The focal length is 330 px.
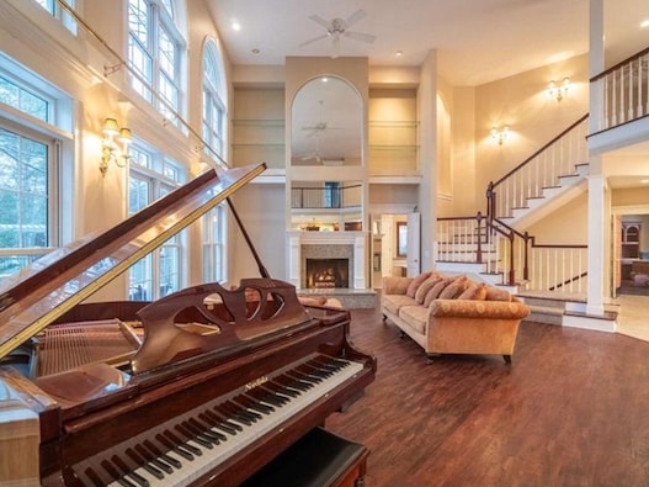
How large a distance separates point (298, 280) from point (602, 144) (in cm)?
540

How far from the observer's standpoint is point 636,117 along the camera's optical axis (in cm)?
445

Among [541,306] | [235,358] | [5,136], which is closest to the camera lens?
[235,358]

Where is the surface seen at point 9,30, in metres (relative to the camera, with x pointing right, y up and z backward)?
(-1.79, 1.21, -1.85)

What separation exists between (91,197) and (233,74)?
5.92 m

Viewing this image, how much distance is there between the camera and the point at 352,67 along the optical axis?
715 cm

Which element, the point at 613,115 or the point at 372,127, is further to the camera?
the point at 372,127

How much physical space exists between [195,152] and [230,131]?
2800 mm

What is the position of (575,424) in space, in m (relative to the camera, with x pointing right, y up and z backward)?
(1.83, -1.32, -2.49)

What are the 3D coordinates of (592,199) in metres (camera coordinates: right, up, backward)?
(3.93, 0.65, -5.03)

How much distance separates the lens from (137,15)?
3643 millimetres

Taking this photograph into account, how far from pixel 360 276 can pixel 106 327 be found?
5.62m

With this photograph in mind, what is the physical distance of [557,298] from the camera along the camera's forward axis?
5590 mm

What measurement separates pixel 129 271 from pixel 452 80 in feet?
26.0

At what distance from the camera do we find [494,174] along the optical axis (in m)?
7.99

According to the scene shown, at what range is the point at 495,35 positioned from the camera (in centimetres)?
642

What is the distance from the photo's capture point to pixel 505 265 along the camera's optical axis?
7.07 m

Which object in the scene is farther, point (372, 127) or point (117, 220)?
point (372, 127)

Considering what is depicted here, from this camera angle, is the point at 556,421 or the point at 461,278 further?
the point at 461,278

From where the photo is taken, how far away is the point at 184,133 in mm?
4524

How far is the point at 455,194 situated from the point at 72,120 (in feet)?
25.0

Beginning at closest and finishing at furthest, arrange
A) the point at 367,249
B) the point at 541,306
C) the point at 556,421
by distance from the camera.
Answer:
the point at 556,421, the point at 541,306, the point at 367,249

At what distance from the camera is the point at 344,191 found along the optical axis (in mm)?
7741
